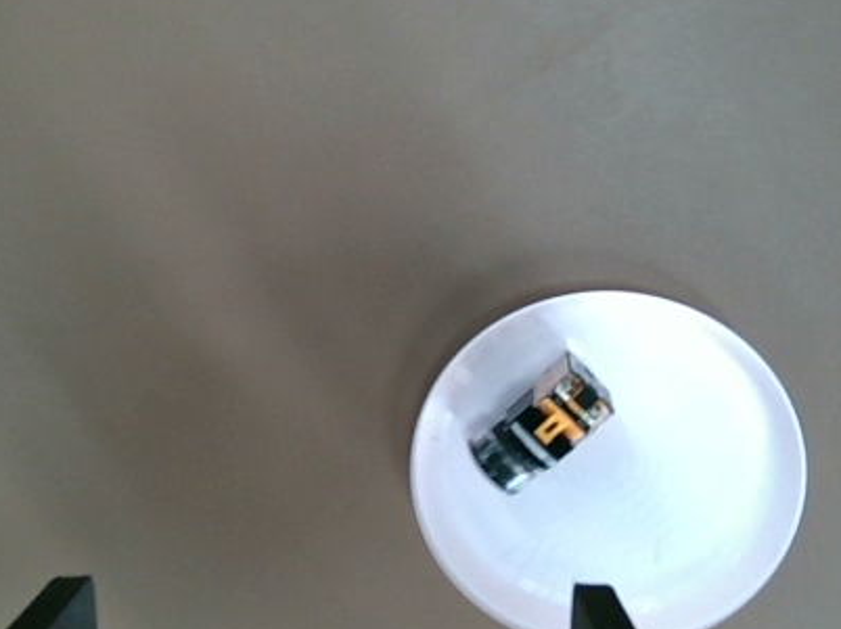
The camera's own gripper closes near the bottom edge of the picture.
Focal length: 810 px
In this picture, the white plate at (674, 508) is left of the gripper or right? Answer: right
Given the gripper's current pointing direction, how far ahead of the fingertips is the white plate at (674, 508) (millimetres)? Leave out the unit. Answer: 231
